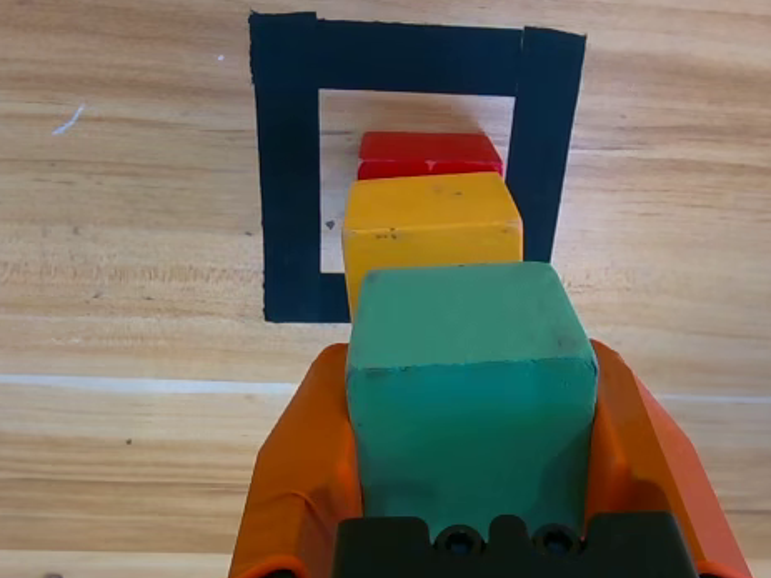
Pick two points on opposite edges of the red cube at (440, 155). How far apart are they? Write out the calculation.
Physical size ≈ 4.0 cm
Edges: (358, 155), (498, 155)
Size in pixels = 498 - 358 = 140 px
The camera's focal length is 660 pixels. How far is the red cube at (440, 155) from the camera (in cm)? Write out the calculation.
Distance from the camera = focal length * physical size / size in pixels = 660 * 4.0 / 140 = 18.9 cm
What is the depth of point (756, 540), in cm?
30.5
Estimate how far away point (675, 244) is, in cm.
23.4
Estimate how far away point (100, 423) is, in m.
0.26
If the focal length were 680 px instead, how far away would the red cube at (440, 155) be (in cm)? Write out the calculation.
Distance from the camera = focal length * physical size / size in pixels = 680 * 4.0 / 140 = 19.4 cm
